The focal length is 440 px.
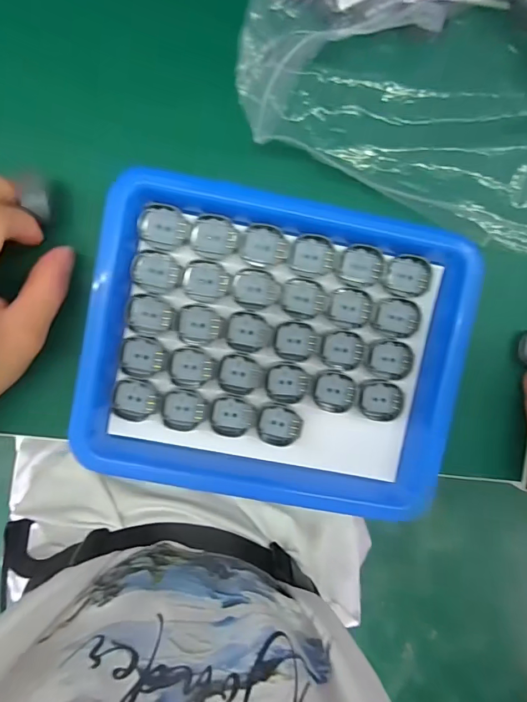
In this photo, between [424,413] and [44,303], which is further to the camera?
[424,413]

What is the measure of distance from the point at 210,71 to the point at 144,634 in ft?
1.148

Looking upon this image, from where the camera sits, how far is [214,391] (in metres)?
0.269

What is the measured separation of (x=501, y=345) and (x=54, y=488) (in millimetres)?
359

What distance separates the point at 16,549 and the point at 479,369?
374 millimetres

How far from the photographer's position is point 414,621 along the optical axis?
1093 millimetres

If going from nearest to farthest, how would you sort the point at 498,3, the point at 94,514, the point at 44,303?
the point at 44,303 < the point at 498,3 < the point at 94,514

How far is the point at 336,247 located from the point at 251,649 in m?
0.233

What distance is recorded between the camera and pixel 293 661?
0.794ft

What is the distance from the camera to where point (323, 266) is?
0.867 ft

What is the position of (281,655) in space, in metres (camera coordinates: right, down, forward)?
(0.010, 0.168, 0.243)

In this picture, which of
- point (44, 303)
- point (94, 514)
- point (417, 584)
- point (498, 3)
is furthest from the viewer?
point (417, 584)

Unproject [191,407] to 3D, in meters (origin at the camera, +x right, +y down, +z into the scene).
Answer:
(-0.044, 0.035, 0.268)

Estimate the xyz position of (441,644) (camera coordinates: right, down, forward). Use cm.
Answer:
(44.5, 73.5, 110.3)

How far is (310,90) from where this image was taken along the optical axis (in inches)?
10.31

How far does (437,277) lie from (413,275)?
0.017 metres

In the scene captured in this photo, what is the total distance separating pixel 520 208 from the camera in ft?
0.919

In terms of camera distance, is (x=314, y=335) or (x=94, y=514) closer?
(x=314, y=335)

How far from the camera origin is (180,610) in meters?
0.257

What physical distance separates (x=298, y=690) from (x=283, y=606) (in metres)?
0.055

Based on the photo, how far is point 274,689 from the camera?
22.5 cm

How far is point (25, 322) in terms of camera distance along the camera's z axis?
0.233 m

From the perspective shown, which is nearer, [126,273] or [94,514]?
[126,273]
